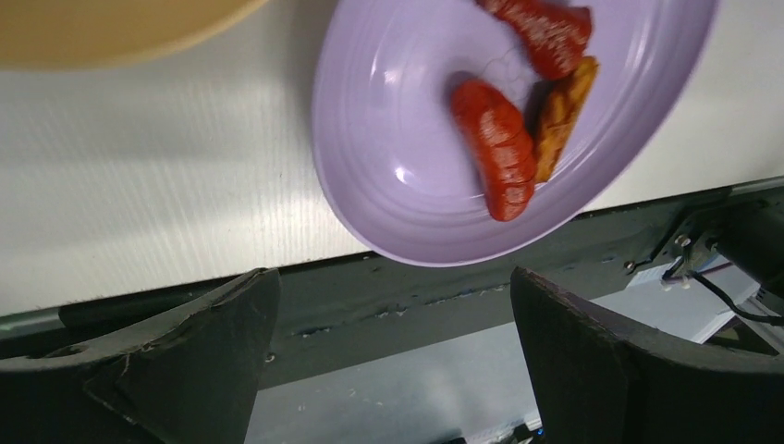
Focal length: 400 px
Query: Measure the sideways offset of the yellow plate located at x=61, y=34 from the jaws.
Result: Left by 9.1cm.
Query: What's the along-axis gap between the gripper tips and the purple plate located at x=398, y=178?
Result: 7.7cm.
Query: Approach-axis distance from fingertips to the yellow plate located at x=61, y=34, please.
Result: 2.8cm.
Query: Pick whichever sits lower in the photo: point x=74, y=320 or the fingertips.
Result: Point x=74, y=320.
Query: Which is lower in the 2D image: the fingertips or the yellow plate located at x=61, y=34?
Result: The fingertips.
